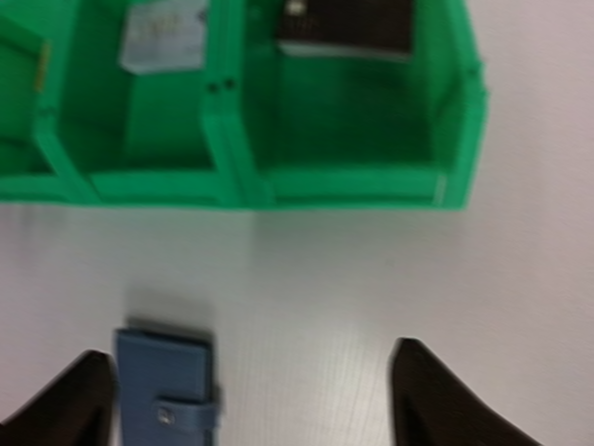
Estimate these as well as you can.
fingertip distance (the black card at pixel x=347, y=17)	20cm
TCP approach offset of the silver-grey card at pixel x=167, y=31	21cm
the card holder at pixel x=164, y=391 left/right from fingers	Left: 5cm
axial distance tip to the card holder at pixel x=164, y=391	8cm
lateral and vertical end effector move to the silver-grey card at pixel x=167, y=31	Left: 5cm / up: 7cm
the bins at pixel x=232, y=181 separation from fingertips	12cm
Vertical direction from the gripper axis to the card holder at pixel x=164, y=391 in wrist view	Down
